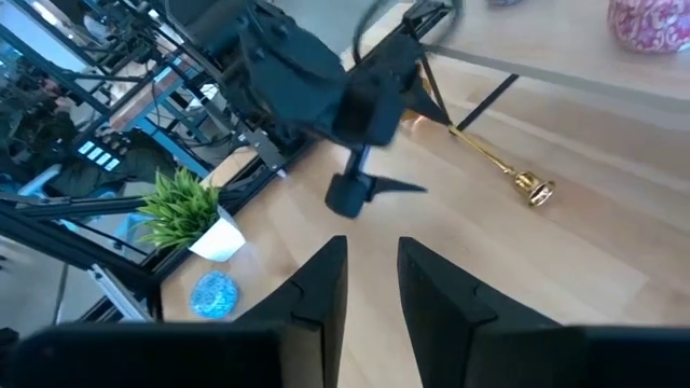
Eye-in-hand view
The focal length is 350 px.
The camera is 14 in above the table.
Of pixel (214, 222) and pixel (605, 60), pixel (214, 222) is lower.
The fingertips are 10 in off the table.
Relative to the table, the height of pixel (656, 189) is 0 in.
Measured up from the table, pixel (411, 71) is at 6 in.
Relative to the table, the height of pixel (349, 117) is 7 in.
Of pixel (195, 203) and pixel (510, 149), pixel (195, 203) is higher.
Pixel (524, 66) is 6 in above the table.
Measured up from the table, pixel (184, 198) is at 5 in.
